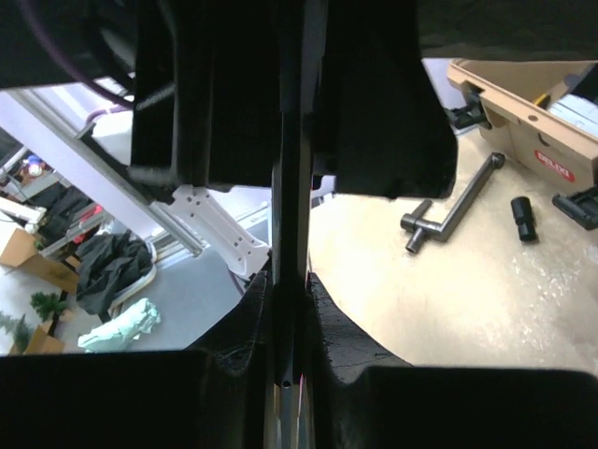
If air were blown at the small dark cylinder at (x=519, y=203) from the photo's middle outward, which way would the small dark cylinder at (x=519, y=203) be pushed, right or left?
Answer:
right
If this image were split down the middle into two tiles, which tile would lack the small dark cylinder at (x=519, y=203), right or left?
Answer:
left
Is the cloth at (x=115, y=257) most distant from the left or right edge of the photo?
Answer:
right
